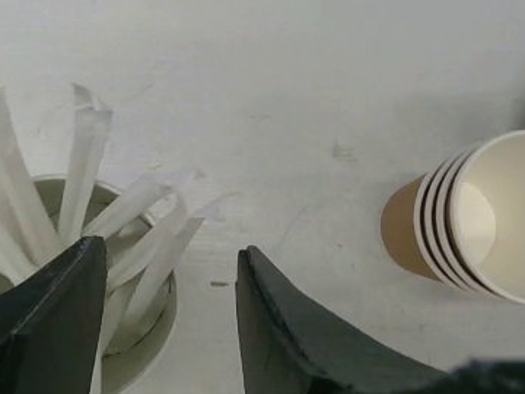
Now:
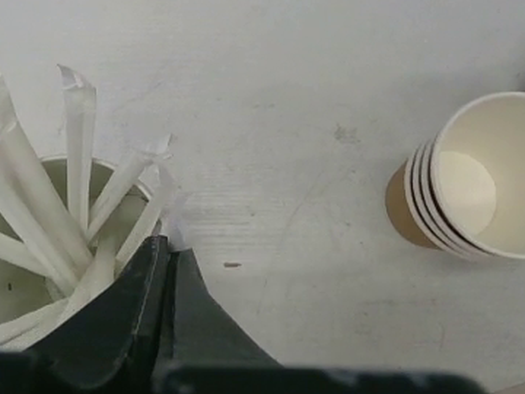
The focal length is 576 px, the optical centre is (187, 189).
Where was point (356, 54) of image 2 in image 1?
[357, 68]
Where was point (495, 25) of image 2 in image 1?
[496, 48]
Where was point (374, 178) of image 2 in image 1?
[369, 200]
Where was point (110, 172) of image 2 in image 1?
[113, 197]
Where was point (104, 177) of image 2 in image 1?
[104, 200]
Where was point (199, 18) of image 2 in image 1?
[195, 17]
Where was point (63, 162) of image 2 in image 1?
[60, 182]
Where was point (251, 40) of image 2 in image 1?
[250, 45]
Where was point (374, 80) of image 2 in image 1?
[374, 97]
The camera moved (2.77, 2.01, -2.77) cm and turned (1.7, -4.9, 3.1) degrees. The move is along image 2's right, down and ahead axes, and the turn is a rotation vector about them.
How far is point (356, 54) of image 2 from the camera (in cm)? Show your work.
In image 1: (357, 68)
Lens distortion: small
Without the rotation = (357, 68) rotated by (-1.7, 4.9, -3.1) degrees = (404, 72)
Parallax in x = 404 - 356 = 48 px
Pixels from centre = 404 - 187 = 217 px
Depth = (focal length * move right - pixels from centre * move ahead) / parallax = (576 * 2.77 - 217 * (-2.77)) / 48 = (1595.52 - (-601.09)) / 48 = 2196.61 / 48 = 45.8 cm
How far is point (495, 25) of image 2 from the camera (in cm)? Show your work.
In image 1: (496, 48)
Lens distortion: small
Without the rotation = (496, 48) rotated by (-1.7, 4.9, -3.1) degrees = (552, 41)
Parallax in x = 552 - 495 = 57 px
Pixels from centre = 552 - 187 = 365 px
Depth = (focal length * move right - pixels from centre * move ahead) / parallax = (576 * 2.77 - 365 * (-2.77)) / 57 = (1595.52 - (-1011.05)) / 57 = 2606.57 / 57 = 45.7 cm
